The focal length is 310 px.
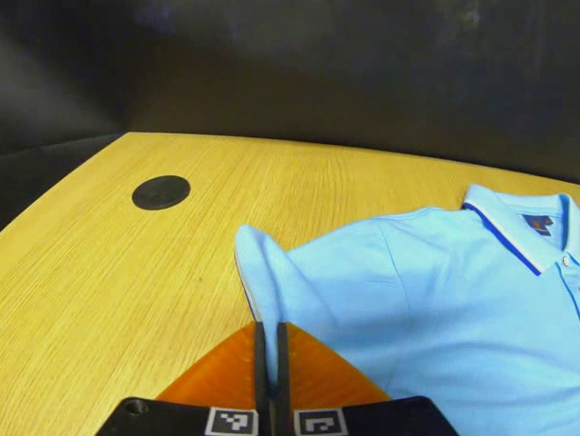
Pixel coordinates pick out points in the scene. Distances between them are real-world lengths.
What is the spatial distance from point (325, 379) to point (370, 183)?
0.682 feet

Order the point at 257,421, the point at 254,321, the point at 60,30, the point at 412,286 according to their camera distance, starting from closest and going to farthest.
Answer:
the point at 257,421
the point at 254,321
the point at 412,286
the point at 60,30

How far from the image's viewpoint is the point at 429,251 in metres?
0.188

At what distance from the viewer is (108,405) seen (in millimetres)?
97

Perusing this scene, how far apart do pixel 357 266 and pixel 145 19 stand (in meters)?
0.339

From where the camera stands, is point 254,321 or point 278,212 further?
point 278,212

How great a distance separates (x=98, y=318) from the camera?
0.451 ft

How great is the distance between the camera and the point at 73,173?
0.884 ft

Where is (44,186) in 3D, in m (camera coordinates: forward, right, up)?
(0.362, -0.387, 0.052)

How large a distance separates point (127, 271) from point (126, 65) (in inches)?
10.79

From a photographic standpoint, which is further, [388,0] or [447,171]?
[447,171]

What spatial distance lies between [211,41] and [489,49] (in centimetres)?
29.0

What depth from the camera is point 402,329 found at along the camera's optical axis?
0.482 feet

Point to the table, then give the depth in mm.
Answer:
(96, 281), 159 mm

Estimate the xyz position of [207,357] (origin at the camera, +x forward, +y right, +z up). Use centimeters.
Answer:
(10.4, -3.1, -6.2)

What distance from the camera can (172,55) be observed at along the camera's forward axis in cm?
26.4

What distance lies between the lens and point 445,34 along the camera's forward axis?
215 millimetres

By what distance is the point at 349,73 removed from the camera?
0.872 ft
